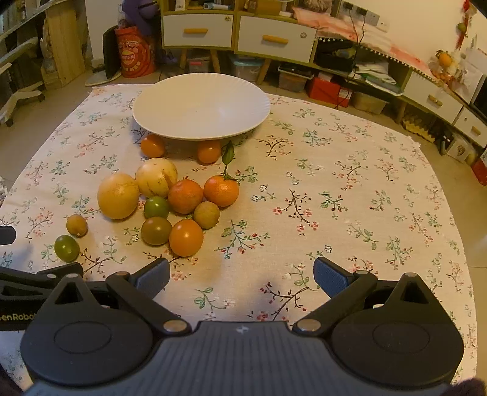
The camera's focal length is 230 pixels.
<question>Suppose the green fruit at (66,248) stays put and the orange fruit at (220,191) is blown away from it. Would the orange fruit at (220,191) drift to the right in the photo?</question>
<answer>yes</answer>
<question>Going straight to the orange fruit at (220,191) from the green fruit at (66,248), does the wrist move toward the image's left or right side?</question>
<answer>right</answer>
